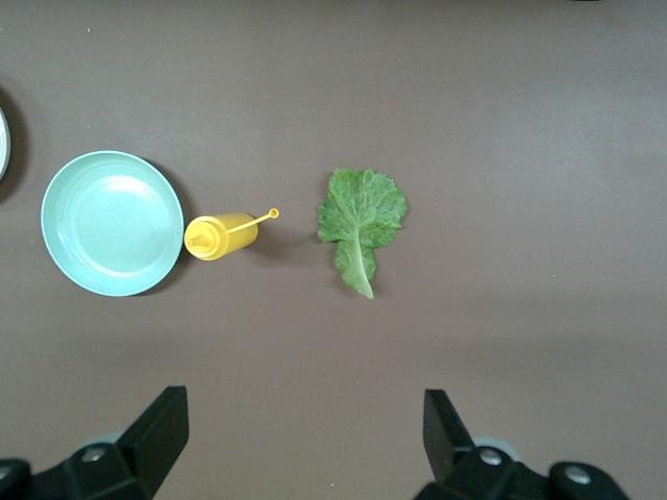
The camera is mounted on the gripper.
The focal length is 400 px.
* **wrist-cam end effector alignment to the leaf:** right 5.3 cm; up 7.7 cm
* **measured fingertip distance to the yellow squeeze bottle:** 28.5 cm
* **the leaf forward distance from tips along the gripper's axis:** 38.4 cm
